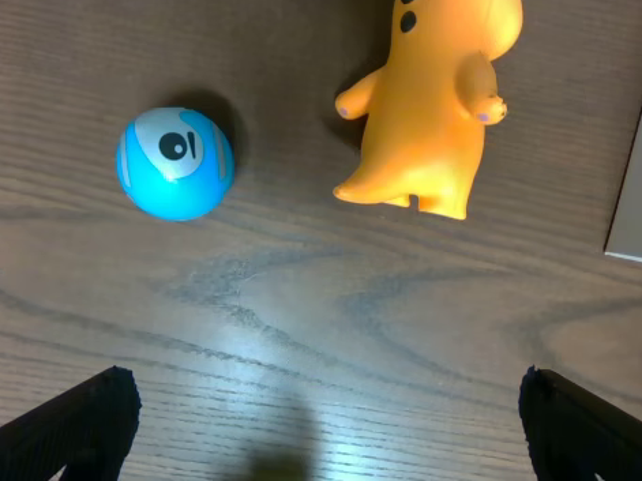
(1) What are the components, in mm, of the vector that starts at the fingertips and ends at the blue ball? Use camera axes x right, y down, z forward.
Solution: [-69, -71, 112]
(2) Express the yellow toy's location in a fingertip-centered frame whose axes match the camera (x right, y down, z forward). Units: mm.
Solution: [50, -98, 114]
